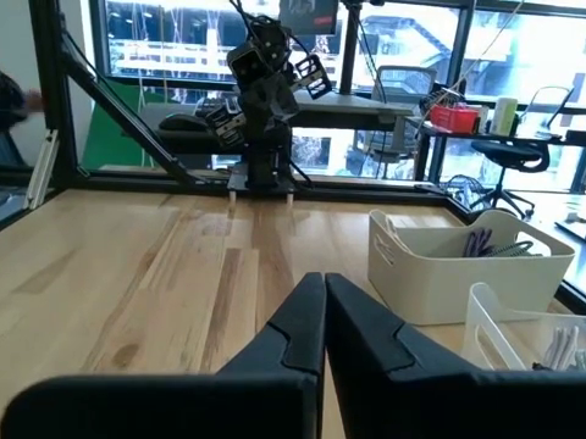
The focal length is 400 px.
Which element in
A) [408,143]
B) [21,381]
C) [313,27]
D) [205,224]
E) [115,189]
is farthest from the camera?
[408,143]

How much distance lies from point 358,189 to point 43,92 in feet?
1.983

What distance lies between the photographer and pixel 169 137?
0.989 m

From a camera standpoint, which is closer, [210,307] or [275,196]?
[210,307]

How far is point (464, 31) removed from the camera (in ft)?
11.359

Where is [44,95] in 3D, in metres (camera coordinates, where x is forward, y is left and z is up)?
(0.668, 0.426, 0.212)

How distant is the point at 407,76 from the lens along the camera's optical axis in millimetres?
2901

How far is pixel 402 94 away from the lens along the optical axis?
2929 mm

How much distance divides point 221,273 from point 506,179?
3.773m

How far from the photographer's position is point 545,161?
2.933m

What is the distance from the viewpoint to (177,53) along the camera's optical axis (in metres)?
3.371

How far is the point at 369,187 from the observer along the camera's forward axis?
82.5cm

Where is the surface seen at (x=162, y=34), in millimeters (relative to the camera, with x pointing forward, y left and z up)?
(3322, 1102, 1567)

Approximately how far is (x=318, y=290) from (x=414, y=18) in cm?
391.9

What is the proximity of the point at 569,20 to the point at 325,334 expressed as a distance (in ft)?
14.985

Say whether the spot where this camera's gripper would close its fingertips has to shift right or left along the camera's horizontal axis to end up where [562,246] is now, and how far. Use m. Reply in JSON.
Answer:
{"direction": "right", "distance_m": 0.285}

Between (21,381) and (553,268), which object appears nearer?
(21,381)

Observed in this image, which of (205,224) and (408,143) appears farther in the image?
(408,143)

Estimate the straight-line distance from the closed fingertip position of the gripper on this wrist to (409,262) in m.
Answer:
0.295

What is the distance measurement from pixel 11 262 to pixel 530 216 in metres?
3.724

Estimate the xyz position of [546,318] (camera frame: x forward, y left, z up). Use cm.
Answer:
(39.5, -25.4, -10.0)

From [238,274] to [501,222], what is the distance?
0.347 metres

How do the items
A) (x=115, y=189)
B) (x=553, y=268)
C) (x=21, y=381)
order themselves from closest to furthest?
(x=21, y=381), (x=553, y=268), (x=115, y=189)

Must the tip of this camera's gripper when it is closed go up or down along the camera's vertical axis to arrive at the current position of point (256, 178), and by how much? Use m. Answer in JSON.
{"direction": "up", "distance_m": 0.097}

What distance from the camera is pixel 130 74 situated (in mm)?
3416

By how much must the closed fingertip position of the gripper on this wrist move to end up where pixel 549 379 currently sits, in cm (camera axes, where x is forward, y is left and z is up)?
(-7.4, -1.3, 0.4)

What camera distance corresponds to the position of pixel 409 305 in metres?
0.403
